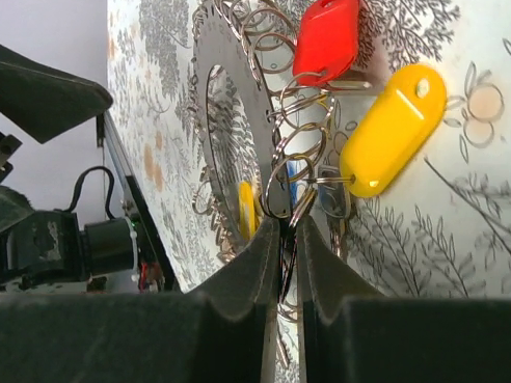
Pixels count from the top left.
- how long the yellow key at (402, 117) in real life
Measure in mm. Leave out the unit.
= 47
